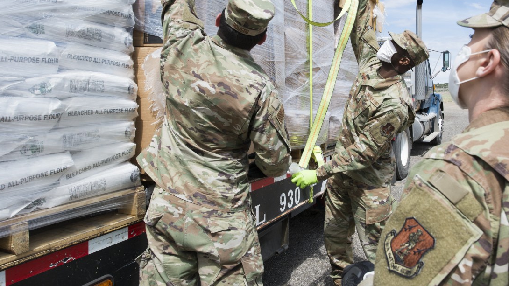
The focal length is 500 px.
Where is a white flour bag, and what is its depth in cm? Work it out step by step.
Location: (90, 186)
Opposite edges: (21, 212), (137, 172)
Size in the image = sqrt((137 - 21)^2 + (212 - 172)^2) = 123 px
Physical size: about 53.9 cm
Depth = focal length * physical size / size in the image = 500 * 53.9 / 123 = 219.1 cm
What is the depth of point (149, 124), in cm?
247.3
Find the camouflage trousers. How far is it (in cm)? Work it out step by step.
Location: (353, 216)
Opposite edges: (338, 277), (362, 183)
Size in the image = sqrt((362 - 338)^2 + (277 - 183)^2) = 97 px
Physical size: about 63.1 cm
Depth = focal length * physical size / size in the image = 500 * 63.1 / 97 = 325.3 cm
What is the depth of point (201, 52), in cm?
224.8
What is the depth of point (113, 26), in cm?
233.0
